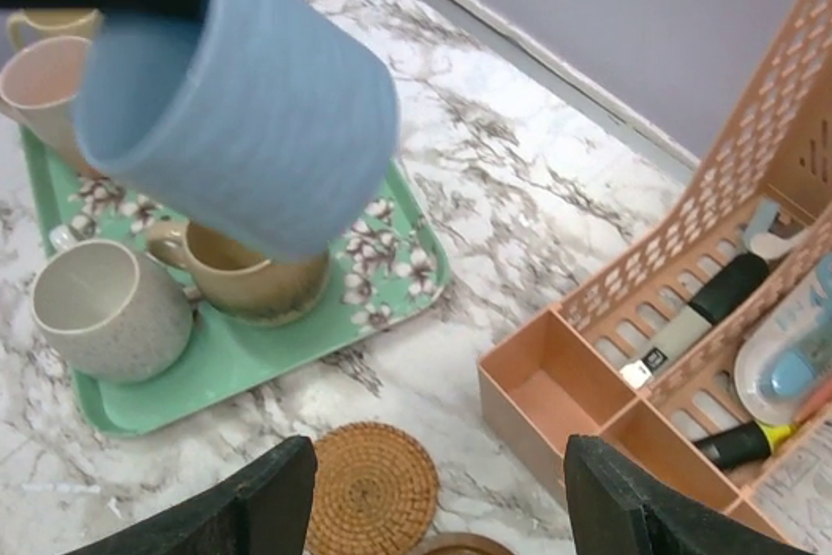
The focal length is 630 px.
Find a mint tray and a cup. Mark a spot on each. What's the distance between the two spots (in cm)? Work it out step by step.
Mint tray: pixel (389, 271), depth ≈ 52.4 cm
Cup: pixel (133, 336), depth ≈ 43.2 cm
Offset in the image plane ≈ 17.8 cm
Depth offset = 52.4 - 43.2 = 9.2 cm
Distance = √(offset in the image plane² + depth offset²) = √(17.8² + 9.2²) = 20.0 cm
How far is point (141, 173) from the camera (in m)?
0.210
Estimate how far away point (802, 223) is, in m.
0.516
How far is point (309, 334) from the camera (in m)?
0.502
